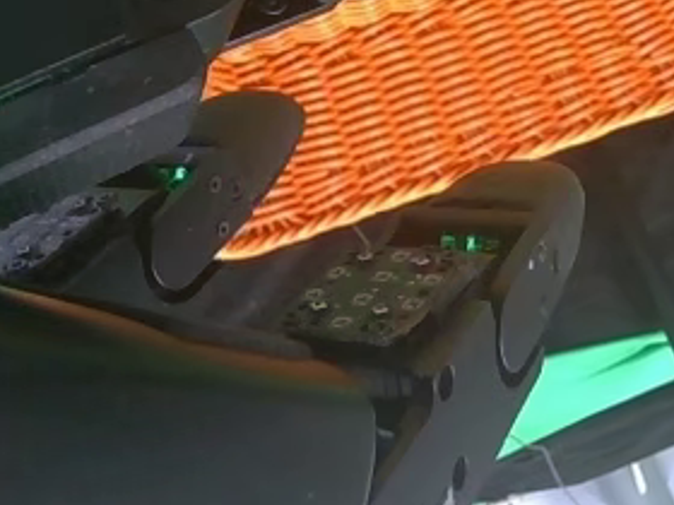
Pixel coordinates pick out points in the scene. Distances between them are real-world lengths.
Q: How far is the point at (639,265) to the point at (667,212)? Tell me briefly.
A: Around 0.07 m.
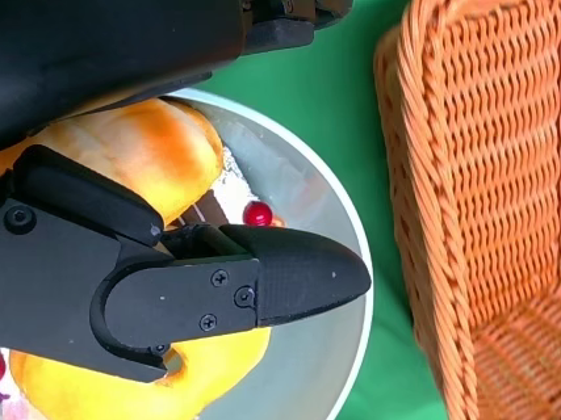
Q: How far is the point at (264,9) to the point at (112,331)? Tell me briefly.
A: Around 0.09 m.
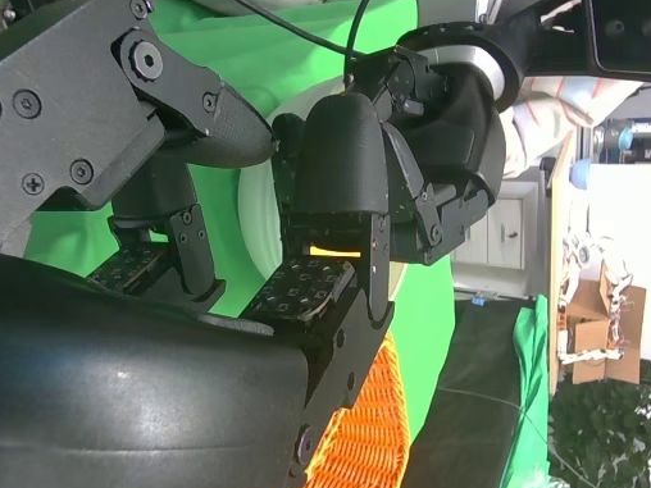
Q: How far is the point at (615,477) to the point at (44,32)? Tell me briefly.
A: Around 4.77 m.
